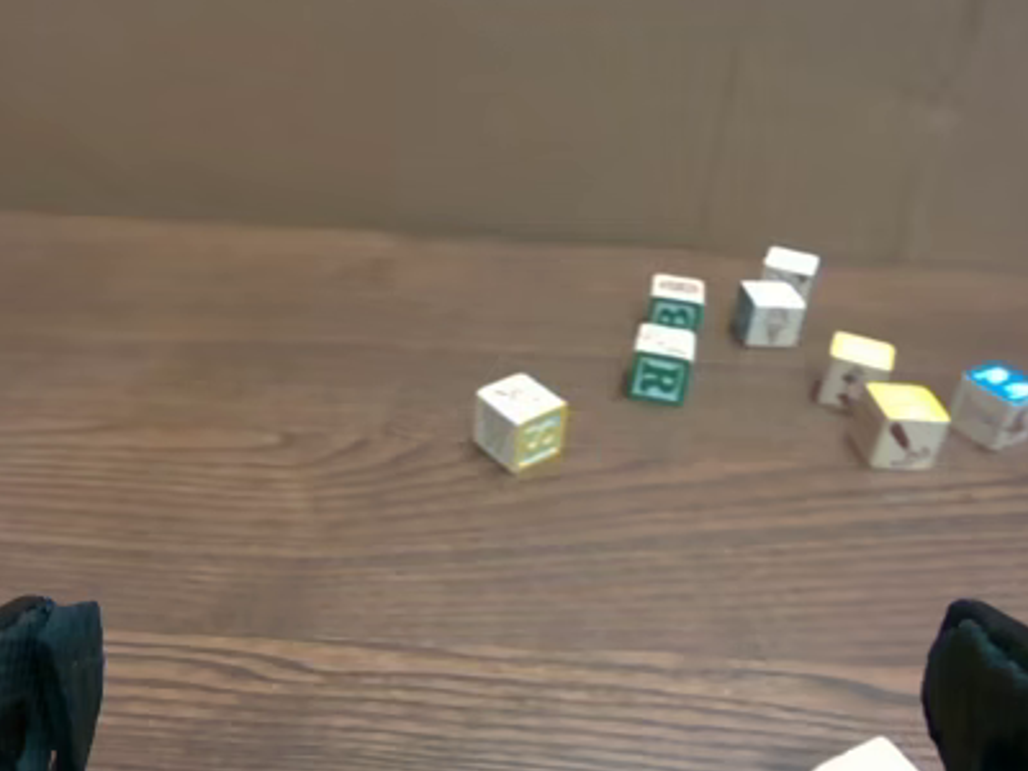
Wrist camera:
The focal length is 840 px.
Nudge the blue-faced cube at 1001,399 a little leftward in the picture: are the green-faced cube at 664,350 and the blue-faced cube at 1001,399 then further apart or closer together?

Closer together

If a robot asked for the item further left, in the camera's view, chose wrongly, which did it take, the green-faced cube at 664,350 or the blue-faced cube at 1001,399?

The blue-faced cube

